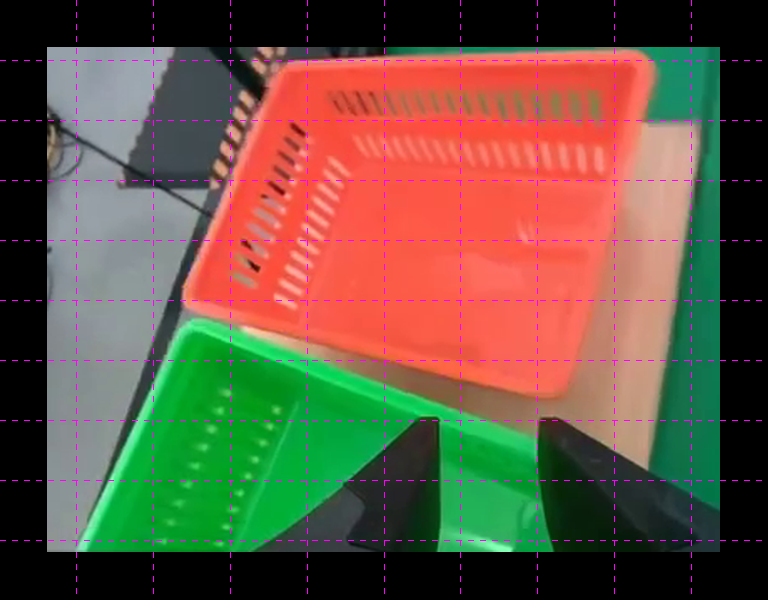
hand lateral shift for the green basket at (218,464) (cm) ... left by 9.4
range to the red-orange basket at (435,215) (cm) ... 24.0
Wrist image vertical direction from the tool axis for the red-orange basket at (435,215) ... up
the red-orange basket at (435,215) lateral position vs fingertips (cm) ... left by 1.2
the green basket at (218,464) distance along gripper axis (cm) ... 8.1
